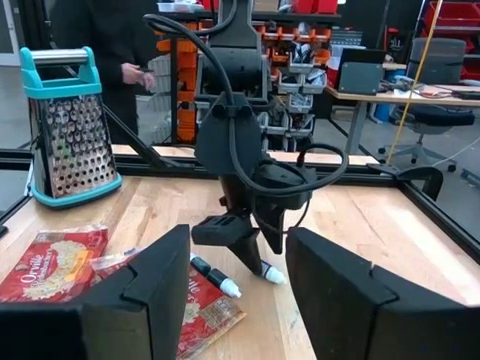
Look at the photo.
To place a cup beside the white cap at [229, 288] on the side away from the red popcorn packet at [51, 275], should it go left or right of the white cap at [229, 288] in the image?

right

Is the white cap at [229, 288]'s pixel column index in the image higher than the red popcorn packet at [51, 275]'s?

yes

